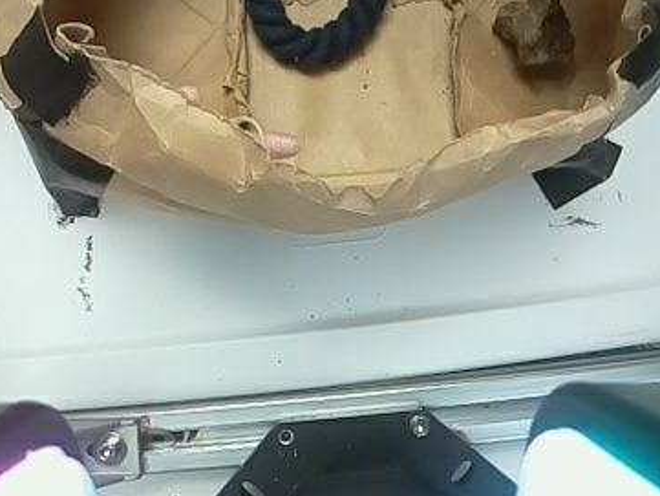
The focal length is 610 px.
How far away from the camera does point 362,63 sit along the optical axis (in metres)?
0.30

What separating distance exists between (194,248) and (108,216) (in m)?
0.04

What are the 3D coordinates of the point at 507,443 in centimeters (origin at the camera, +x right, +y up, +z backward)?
(8.3, -9.2, -28.8)

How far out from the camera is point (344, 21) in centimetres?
28.3

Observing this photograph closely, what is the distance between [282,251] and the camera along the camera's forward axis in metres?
0.29

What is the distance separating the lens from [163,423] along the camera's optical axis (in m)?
0.28

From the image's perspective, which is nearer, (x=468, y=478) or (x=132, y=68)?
(x=132, y=68)

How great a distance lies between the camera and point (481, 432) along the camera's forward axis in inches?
11.29

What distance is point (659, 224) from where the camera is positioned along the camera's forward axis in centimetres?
29.6

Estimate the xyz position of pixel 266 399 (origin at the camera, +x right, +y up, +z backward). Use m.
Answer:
(-0.030, -0.072, -0.287)

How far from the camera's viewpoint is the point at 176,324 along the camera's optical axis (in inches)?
11.23

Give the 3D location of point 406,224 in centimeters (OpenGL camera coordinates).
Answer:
(3.7, 1.1, -29.3)

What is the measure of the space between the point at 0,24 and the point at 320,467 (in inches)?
8.45

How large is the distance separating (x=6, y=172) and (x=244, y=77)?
128 mm

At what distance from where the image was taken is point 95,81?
165 millimetres

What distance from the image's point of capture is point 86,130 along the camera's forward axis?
0.583 feet

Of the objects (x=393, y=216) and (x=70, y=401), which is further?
(x=70, y=401)

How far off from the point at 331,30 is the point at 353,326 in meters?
0.14

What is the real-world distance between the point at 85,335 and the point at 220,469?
0.314 feet

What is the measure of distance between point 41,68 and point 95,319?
0.494ft

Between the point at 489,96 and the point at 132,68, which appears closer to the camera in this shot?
the point at 132,68
